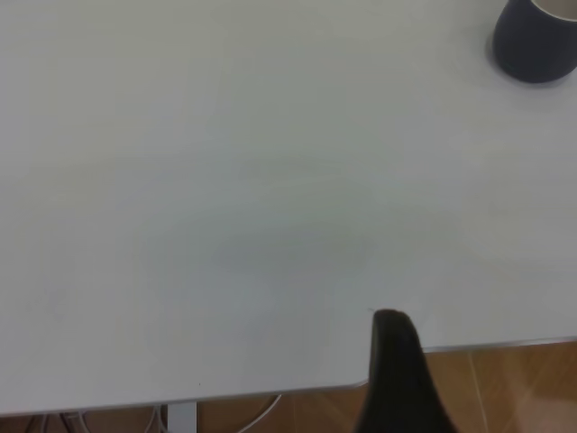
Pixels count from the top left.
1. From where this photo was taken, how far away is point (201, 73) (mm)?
~522 millimeters
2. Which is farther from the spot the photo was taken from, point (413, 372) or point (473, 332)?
Point (473, 332)
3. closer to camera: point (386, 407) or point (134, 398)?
Point (386, 407)
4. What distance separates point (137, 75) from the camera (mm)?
~520 millimeters
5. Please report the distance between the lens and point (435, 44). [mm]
~540 millimeters
